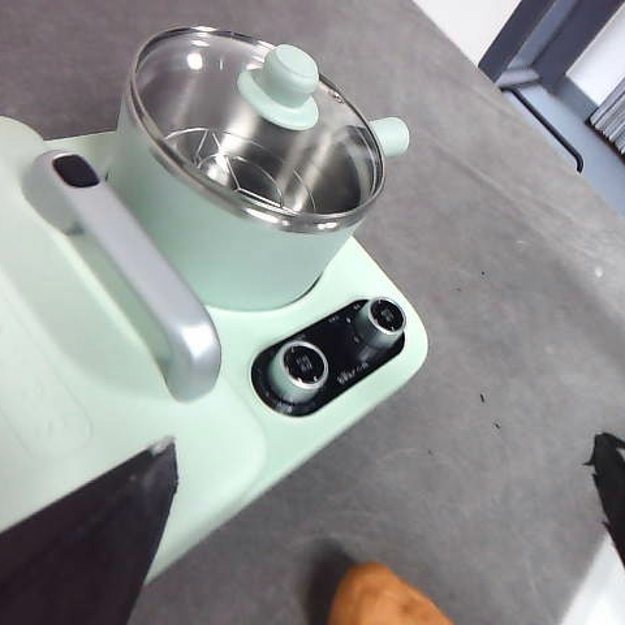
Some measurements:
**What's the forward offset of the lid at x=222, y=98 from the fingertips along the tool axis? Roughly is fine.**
33 centimeters more.

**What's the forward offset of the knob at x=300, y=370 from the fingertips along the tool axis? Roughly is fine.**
21 centimeters more.

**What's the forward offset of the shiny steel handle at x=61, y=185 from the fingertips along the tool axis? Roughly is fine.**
18 centimeters more.

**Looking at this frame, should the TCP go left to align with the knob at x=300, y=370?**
yes

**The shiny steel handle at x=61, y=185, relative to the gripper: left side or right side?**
Hmm, left.

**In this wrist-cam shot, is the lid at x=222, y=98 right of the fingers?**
no

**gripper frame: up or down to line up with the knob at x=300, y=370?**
It's down in the gripper's frame.

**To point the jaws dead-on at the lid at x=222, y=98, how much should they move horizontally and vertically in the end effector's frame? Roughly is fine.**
The gripper should go 11 centimeters to the left and 7 centimeters up.

